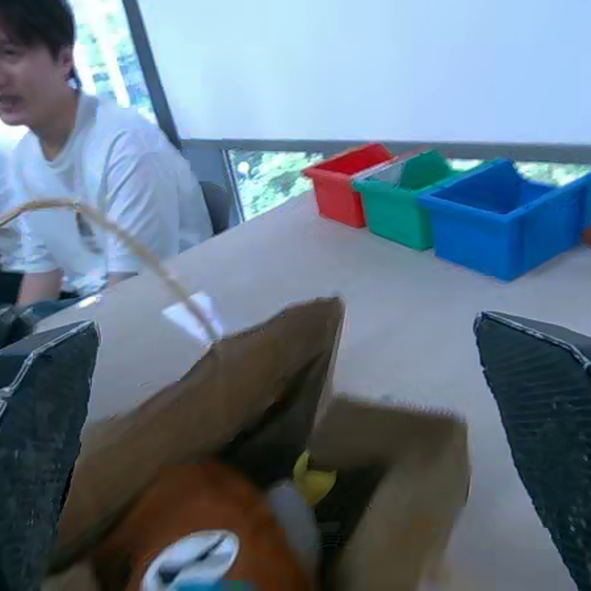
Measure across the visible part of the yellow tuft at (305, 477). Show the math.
True size ≈ 2.1 cm
Opposite edges: (292, 469), (328, 492)
Size in the image = √((328 − 292)² + (492 − 469)²) = 43 px
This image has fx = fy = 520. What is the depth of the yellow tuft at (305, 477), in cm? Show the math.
Depth = focal length × true size / size in the image = 520 × 2.1 / 43 = 25.4 cm
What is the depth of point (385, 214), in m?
0.635
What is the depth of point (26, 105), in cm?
86.9
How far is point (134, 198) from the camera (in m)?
0.897
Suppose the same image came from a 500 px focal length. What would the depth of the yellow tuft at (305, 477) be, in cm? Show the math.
Depth = focal length × true size / size in the image = 500 × 2.1 / 43 = 24.4 cm
